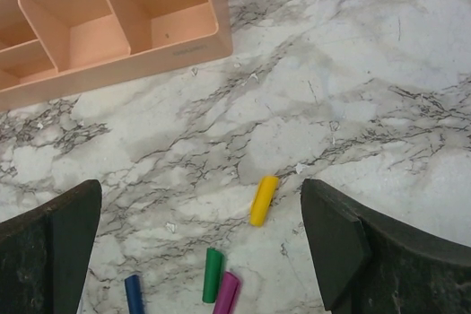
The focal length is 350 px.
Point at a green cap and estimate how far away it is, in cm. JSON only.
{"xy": [213, 274], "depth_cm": 28.0}
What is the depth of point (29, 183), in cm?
37.1
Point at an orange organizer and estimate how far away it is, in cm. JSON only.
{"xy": [135, 43], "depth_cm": 31.8}
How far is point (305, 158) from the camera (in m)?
0.28
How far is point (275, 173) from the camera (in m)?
0.29
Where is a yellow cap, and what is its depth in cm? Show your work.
Position in the image: (264, 199)
Opposite edges: (253, 225), (271, 175)
Apparent size = √((271 − 253)² + (225 − 175)²) = 53 px
True size ≈ 4.2 cm
Depth = focal length × true size ÷ apparent size = 350 × 4.2 ÷ 53 = 27.7 cm
